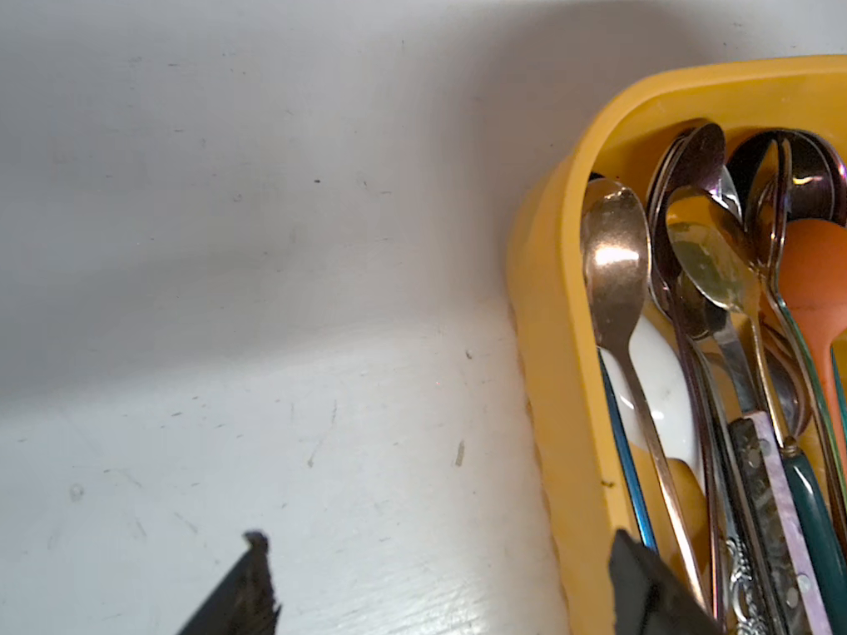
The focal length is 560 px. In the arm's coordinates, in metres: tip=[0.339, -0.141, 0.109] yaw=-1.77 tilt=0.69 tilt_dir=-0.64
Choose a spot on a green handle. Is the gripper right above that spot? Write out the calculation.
Green handle: at (838, 590)
Spot straight below the gripper: (347, 459)
Error right in the image ≈ 0.181 m
Error up in the image ≈ -0.051 m
Image right, in the arm's axes = (cos(yaw), sin(yaw)) = (cos(-1.77), sin(-1.77)) = (-0.198, -0.980)
Image up, in the arm's axes = (-sin(yaw), cos(yaw)) = (0.980, -0.198)
Move = error right × image right + error up × image up = 0.181 × (-0.198, -0.980) + (-0.051) × (0.980, -0.198) = (-0.086, -0.167) m
Goal = tip + move = (0.339, -0.141) + (-0.086, -0.167) = (0.253, -0.308) m
Length of the move = √((-0.086)² + (-0.167)²) = 0.188 m
Lined up (within 0.02 m)? 0.188 ≥ 0.02, so no
